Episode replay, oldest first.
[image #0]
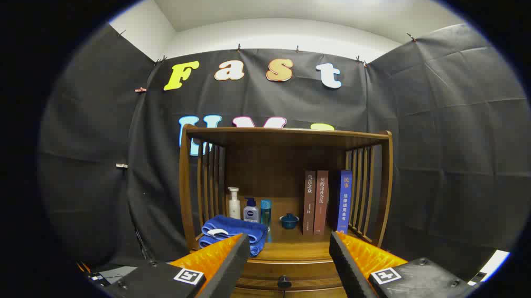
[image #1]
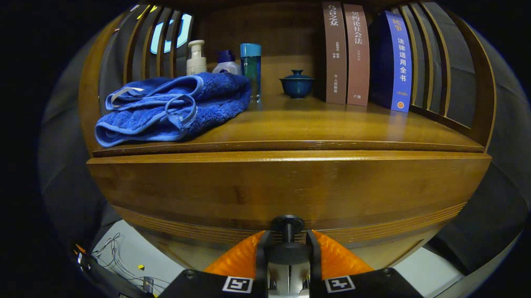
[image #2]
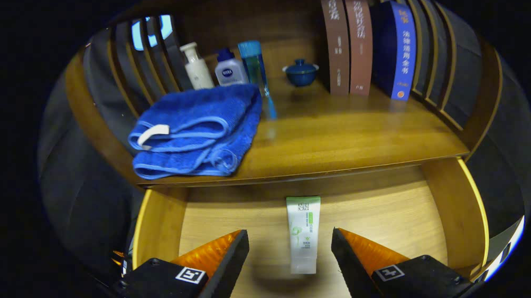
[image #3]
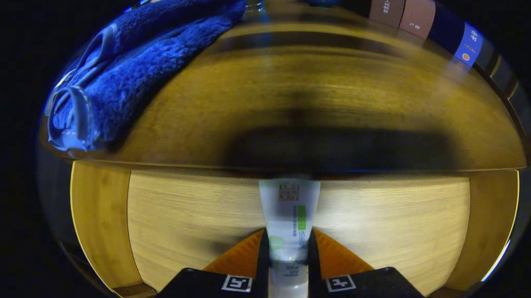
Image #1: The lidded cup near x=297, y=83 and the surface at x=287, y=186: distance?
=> In the real scene, the lidded cup near x=297, y=83 and the surface at x=287, y=186 are separated by 264 mm, point to point.
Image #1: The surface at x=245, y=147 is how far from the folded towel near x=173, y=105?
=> distance from the folded towel near x=173, y=105 to the surface at x=245, y=147 is roughly 83 mm
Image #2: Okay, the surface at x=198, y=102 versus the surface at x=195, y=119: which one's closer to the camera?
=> Comparing the surface at x=198, y=102 with the surface at x=195, y=119, the nearer to the camera is the surface at x=195, y=119.
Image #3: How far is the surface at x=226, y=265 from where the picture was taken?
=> Looking through the camera, the surface at x=226, y=265 is about 74 mm away.
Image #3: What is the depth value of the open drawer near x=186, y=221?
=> In camera coordinates, the open drawer near x=186, y=221 has a depth of 161 mm.
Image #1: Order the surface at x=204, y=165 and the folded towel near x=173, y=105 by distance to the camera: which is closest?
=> Comparing how far the surface at x=204, y=165 and the folded towel near x=173, y=105 are from the camera, the nearer is the surface at x=204, y=165.
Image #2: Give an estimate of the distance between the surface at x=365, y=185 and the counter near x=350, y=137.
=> The straight-line distance between the surface at x=365, y=185 and the counter near x=350, y=137 is 130 mm.
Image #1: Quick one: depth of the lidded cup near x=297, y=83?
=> The camera sees the lidded cup near x=297, y=83 at a depth of 306 mm.
